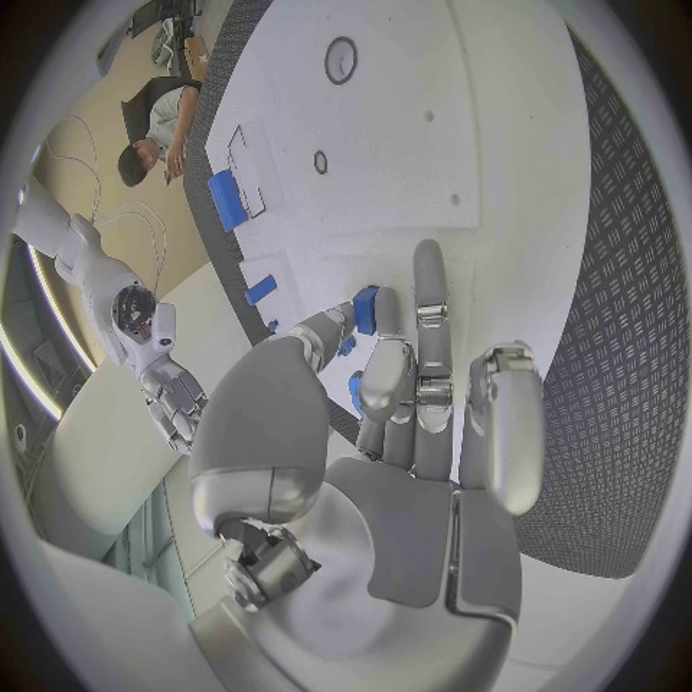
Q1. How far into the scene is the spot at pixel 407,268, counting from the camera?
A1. Around 101 millimetres

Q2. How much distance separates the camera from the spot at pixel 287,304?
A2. Around 225 millimetres

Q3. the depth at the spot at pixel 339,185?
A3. Around 98 millimetres

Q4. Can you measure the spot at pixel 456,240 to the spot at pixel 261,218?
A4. Around 190 millimetres

